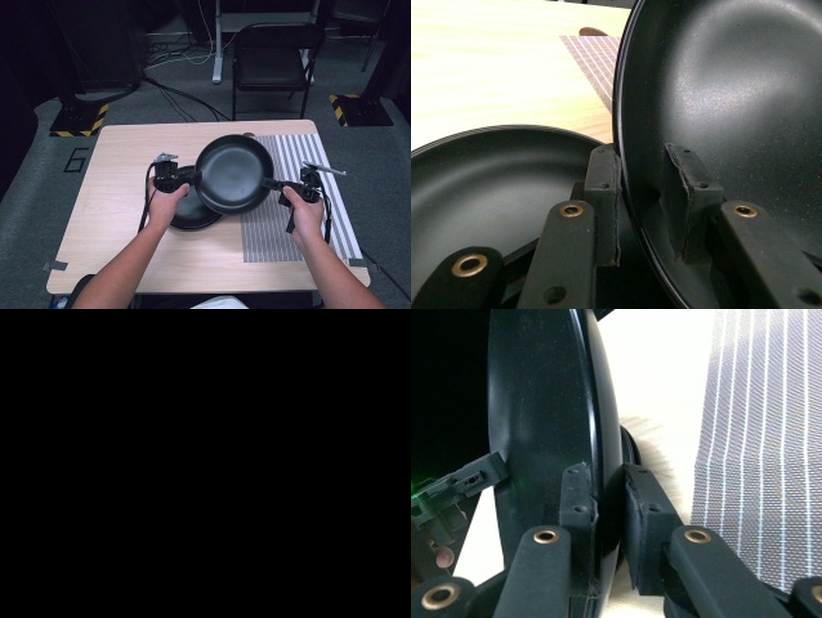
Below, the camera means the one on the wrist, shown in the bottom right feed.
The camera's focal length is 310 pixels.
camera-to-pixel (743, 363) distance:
0.267 metres
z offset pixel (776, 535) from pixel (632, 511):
0.112 metres
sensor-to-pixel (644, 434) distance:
0.319 metres
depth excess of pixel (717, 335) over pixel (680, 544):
0.233 metres
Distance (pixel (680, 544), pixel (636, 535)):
0.015 metres
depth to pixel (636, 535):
0.080 metres
